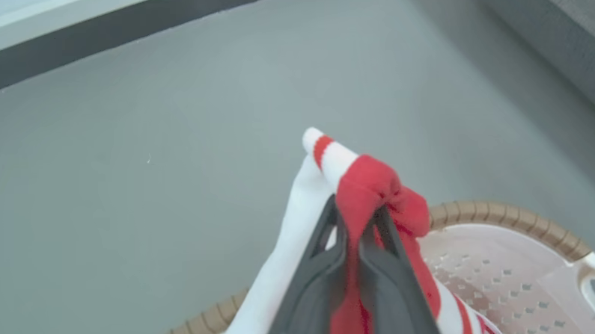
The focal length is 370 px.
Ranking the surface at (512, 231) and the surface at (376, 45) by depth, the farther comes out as the surface at (376, 45).
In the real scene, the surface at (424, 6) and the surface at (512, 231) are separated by 14.5 inches, point to point.
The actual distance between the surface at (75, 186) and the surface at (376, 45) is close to 13.4 inches.
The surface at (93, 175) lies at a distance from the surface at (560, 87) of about 19.5 inches.
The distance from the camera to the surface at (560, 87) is 14.8 inches.
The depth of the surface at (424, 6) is 17.7 inches.
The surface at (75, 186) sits 13.9 inches from the camera.
